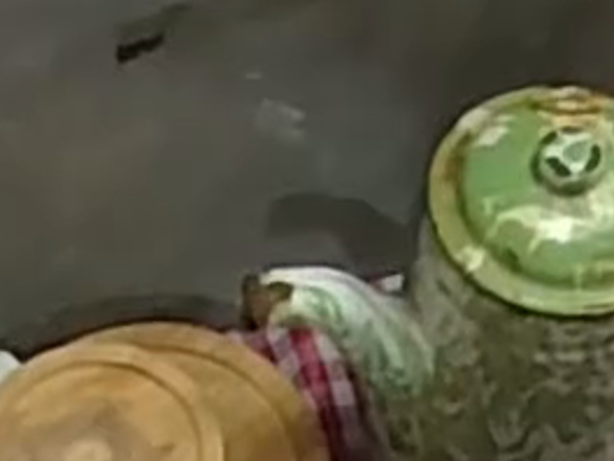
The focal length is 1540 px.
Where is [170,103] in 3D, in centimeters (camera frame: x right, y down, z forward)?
(-5.1, -4.8, 58.2)

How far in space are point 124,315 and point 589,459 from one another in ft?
0.700

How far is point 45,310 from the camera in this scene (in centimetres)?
67.0

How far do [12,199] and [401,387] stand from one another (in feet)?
0.552

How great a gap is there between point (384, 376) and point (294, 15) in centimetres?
14.4

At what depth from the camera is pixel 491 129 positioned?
0.566m

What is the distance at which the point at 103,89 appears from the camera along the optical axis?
561 millimetres

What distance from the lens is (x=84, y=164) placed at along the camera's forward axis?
0.593 m

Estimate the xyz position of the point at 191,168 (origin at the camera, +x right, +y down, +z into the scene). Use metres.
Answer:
(-0.046, -0.025, 0.618)

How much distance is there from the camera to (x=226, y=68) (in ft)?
1.898

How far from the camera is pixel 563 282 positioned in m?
0.538

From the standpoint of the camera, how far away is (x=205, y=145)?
608mm

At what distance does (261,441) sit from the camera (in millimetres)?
669

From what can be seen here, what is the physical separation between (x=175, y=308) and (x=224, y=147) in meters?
0.110

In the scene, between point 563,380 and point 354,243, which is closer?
point 563,380

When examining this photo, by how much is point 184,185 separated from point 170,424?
0.097 metres

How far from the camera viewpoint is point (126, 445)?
1.967 feet

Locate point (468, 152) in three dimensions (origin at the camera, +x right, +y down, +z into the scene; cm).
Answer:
(5.9, -2.8, 56.0)

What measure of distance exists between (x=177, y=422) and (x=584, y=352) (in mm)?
160
